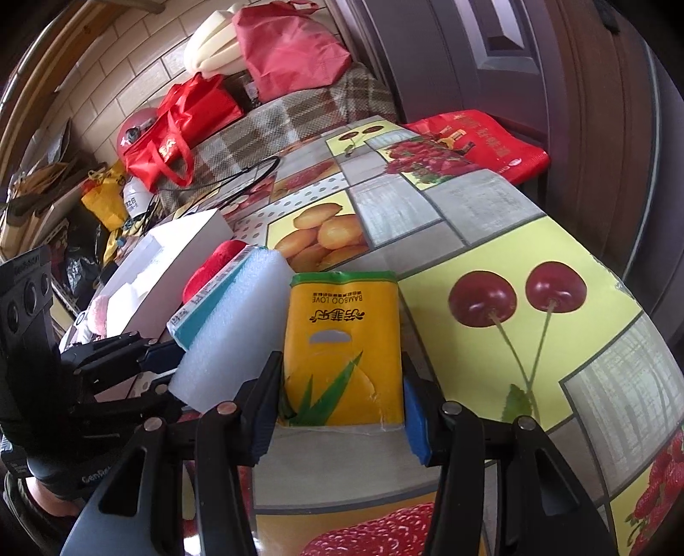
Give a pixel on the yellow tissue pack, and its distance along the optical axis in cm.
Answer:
(342,342), 10.2 cm

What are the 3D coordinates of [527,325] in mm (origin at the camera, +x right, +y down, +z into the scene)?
(92, 17, 105)

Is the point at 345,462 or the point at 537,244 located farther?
the point at 537,244

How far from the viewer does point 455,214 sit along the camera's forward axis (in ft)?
0.58

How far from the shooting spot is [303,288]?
11.9cm

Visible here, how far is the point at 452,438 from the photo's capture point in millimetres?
63

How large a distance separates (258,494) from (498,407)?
0.391 feet

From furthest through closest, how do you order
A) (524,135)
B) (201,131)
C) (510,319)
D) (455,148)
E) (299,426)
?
(201,131)
(455,148)
(524,135)
(510,319)
(299,426)

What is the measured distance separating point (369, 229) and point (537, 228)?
0.13 metres

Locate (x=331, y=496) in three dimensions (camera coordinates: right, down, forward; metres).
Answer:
(-0.004, 0.090, 0.090)

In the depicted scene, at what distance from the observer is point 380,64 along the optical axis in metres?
0.51

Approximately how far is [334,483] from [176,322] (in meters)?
0.11

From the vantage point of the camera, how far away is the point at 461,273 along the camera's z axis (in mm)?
144

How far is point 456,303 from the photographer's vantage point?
0.437 ft

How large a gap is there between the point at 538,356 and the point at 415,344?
6.3cm

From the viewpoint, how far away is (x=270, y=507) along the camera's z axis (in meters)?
0.09

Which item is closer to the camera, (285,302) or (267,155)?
(285,302)

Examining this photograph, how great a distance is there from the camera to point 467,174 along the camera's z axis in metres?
0.20
